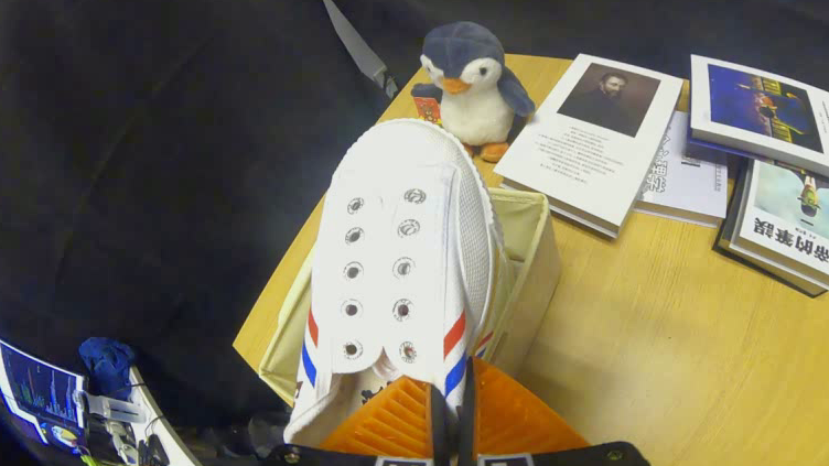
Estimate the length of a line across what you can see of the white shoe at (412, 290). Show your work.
True size ≈ 7.3 cm
Edges: (312, 274), (491, 303)
Size in the image = √((491 − 312)² + (303 − 274)²) = 181 px
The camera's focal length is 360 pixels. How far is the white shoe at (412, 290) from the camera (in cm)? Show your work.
Distance from the camera = focal length × true size / size in the image = 360 × 7.3 / 181 = 14.5 cm
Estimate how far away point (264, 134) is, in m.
0.882
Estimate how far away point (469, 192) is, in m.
0.145
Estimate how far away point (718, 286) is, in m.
0.335
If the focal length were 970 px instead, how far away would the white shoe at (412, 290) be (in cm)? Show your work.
Distance from the camera = focal length × true size / size in the image = 970 × 7.3 / 181 = 39.1 cm
